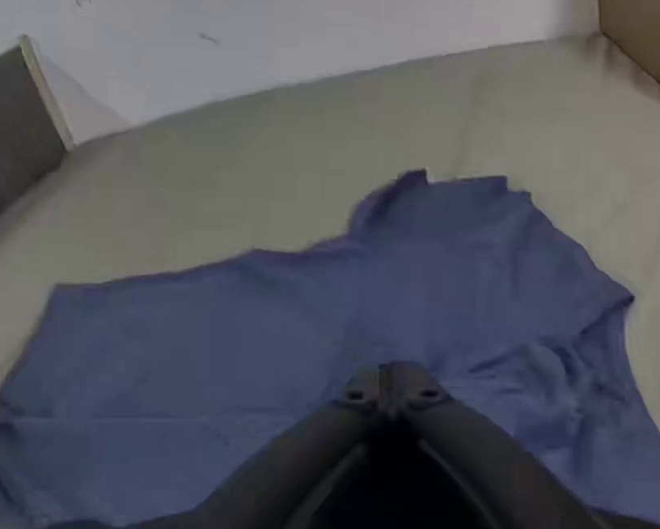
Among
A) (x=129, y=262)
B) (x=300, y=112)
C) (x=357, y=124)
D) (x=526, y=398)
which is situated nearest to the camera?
(x=526, y=398)

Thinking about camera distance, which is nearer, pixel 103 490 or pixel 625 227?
pixel 103 490

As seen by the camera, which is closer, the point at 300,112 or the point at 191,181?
the point at 191,181

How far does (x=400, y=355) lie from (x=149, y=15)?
1062 mm

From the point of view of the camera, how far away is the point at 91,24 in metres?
1.026

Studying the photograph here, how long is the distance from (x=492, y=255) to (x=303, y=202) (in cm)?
26.7

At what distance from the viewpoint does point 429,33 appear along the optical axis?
3.011ft

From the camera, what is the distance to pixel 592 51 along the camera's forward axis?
74.6 centimetres

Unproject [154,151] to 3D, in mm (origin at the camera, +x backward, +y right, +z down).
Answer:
(-963, -396, -239)

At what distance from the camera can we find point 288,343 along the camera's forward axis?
0.418 metres

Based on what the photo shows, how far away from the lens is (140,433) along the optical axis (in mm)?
380

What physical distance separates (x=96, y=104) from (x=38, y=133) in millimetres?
196

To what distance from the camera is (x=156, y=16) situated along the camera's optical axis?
0.990m

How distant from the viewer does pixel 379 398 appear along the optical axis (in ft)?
0.318

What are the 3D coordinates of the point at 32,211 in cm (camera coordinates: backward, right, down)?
(-91.7, -68.2, -9.0)

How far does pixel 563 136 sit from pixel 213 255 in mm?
481

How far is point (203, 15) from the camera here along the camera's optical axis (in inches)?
38.31

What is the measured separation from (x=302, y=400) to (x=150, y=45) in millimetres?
1049

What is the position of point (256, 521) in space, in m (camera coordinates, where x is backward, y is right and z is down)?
(-0.064, -0.012, 0.039)

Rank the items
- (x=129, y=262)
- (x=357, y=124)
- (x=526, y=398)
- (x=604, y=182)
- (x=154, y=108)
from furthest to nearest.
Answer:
(x=154, y=108), (x=357, y=124), (x=129, y=262), (x=604, y=182), (x=526, y=398)

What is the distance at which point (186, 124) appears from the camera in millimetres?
1044

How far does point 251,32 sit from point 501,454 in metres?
1.103

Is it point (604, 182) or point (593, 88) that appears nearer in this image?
point (604, 182)
